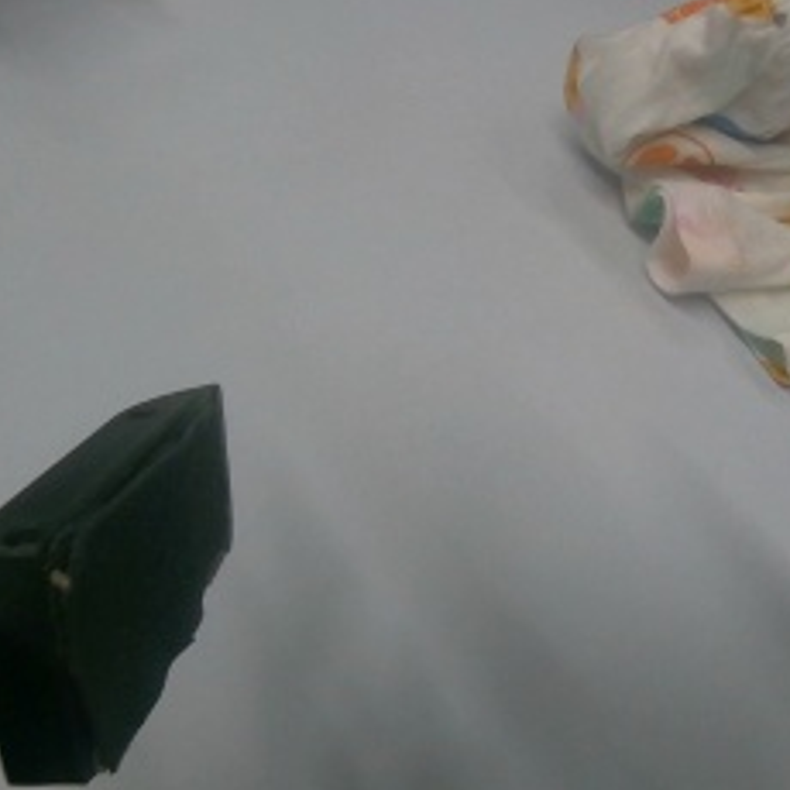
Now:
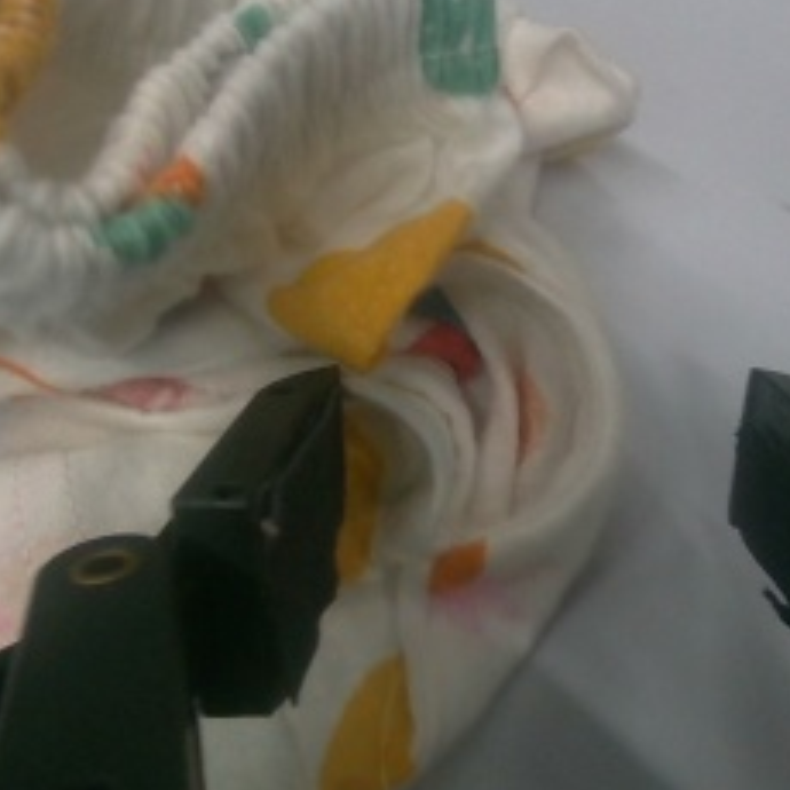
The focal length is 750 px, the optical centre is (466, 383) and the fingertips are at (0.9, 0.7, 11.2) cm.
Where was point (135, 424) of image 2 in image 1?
[727, 193]
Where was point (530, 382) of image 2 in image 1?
out of view
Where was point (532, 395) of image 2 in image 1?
out of view
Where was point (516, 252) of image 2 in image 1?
out of view
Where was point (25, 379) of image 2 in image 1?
[702, 148]
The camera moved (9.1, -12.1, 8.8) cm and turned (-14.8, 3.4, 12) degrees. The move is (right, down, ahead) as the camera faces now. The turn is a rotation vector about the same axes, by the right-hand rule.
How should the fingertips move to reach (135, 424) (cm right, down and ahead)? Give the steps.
In image 1: (727, 193)
Lens distortion: small
Without the rotation = (727, 193) rotated by (14.8, -3.4, -12) degrees = (635, -79)
Disparity in y = -79 − 424 = -503 px
Pixels from centre = -79 − 383 = -462 px
Depth = (focal length × move down − pixels from centre × move ahead) / disparity = (750 × (-12.1) − (-462) × 8.8) / (-503) = (-9075 − (-4065.6)) / (-503) = -5009.4 / (-503) = 10.0 cm
Right of the camera = (x − centre x) × depth / focal length = (135 − 466) × 10.0 / 750 = -4.4 cm
Down from the camera = (y − centre y) × depth / focal length = (424 − 383) × 10.0 / 750 = 0.5 cm
From the fingertips = (right, down, depth) − fingertips = (-4.4, 0.5, 10.0) − (0.9, 0.7, 11.2) = (-5.3, -0.2, -1.2) cm
Would the fingertips close on that exact spot? no
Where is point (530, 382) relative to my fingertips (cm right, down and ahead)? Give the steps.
In image 1: out of view, so can't triangulate
Depth ≈ 10.9 cm
Right of the camera = (x − centre x) × depth / focal length = (530 − 466) × 10.9 / 750 = 0.9 cm
Down from the camera = (y − centre y) × depth / focal length = (382 − 383) × 10.9 / 750 = 0.0 cm
From the fingertips = (right, down, depth) − fingertips = (0.9, 0.0, 10.9) − (0.9, 0.7, 11.2) = (0.0, -0.7, -0.3) cm
Would the fingertips close on that exact spot? yes
